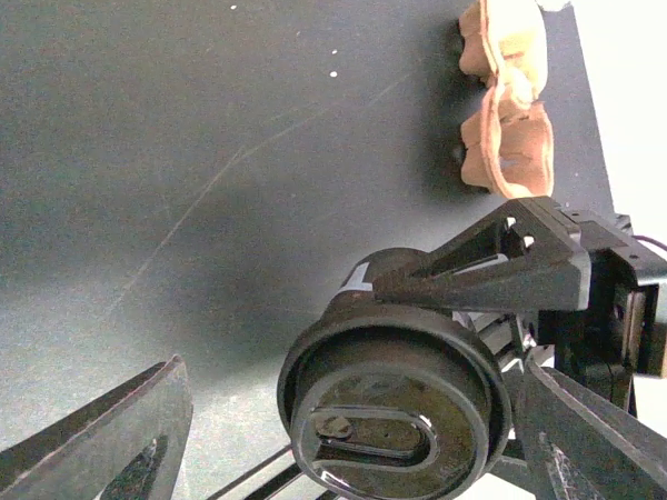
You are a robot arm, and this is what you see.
distance from fingertips to the lidded cup at (390, 395)? Answer in cm. Answer: 6.2 centimetres
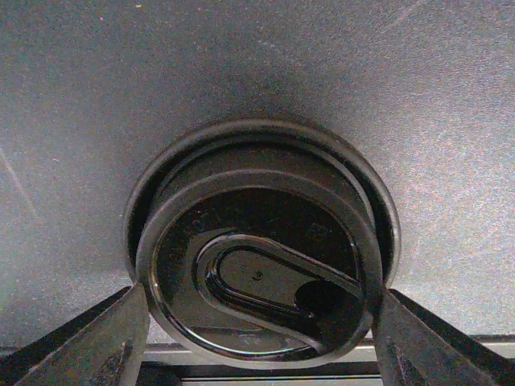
distance from fingertips to the small black round plastic lid at (257, 273)? Answer in cm. Answer: 1.0 centimetres
